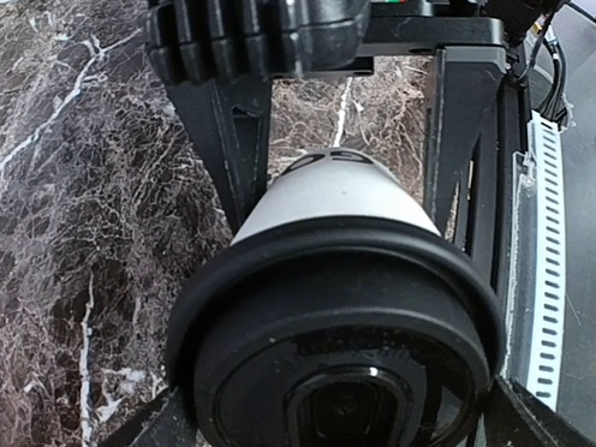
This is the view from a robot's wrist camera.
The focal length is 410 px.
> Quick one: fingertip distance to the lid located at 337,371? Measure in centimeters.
2.4 centimeters
